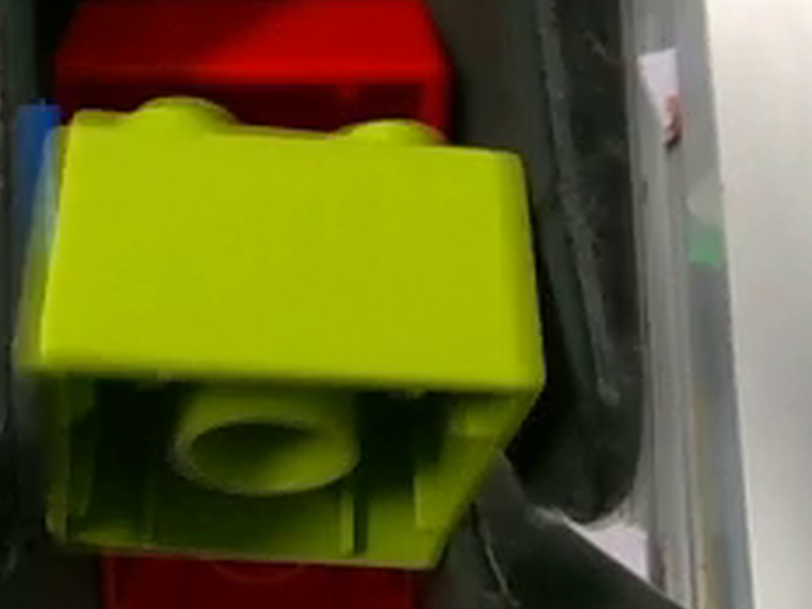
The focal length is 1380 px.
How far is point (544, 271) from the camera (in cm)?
10.0
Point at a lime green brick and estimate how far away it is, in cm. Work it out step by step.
Location: (281, 337)
Endpoints: (27, 316), (540, 357)
Span in the image = sqrt((540 - 27)^2 + (357 - 316)^2) = 515 px
Actual span: about 3.3 cm
Depth = focal length * actual span / span in the image = 1380 * 3.3 / 515 = 8.8 cm
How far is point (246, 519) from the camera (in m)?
0.10
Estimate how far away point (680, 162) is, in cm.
52.3
